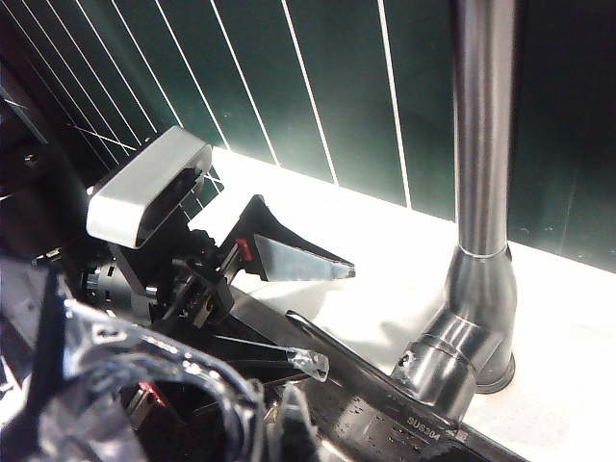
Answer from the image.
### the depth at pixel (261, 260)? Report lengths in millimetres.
Approximately 290 mm.

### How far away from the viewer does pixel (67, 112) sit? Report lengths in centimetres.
It's roughly 77.4 cm from the lens.

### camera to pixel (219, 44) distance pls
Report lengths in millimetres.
373 mm.

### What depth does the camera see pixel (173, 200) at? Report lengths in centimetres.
Somewhere near 21.7 cm.

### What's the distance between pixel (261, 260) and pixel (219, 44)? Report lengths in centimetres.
Around 20.1 cm, point to point.

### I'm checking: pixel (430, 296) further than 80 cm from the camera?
no

